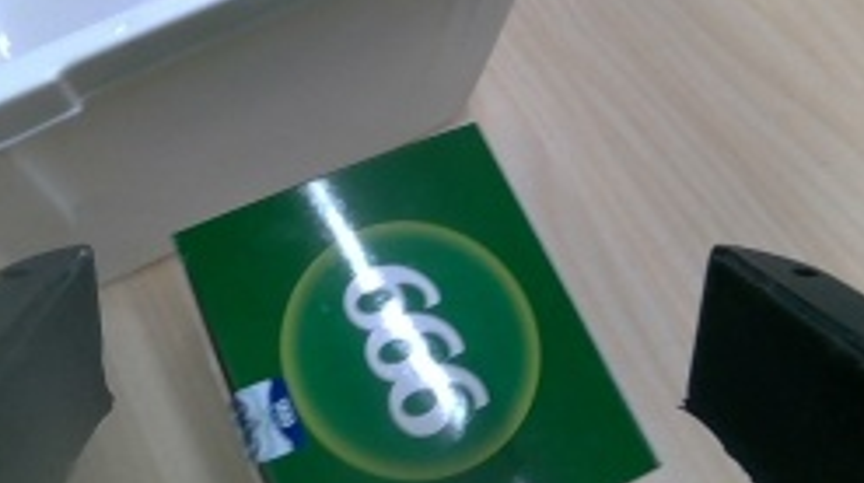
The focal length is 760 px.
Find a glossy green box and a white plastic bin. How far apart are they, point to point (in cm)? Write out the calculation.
Glossy green box: at (438, 421), depth: about 15.4 cm
White plastic bin: at (285, 19), depth: about 14.7 cm
Offset in the image plane: about 8.5 cm
Depth offset = 15.4 - 14.7 = 0.7 cm
Total distance = sqrt(offset in the image plane^2 + depth offset^2) = sqrt(8.5^2 + 0.7^2) = 8.5 cm
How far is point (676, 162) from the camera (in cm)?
25.2
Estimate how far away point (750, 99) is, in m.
0.259
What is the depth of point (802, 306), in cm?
8.0
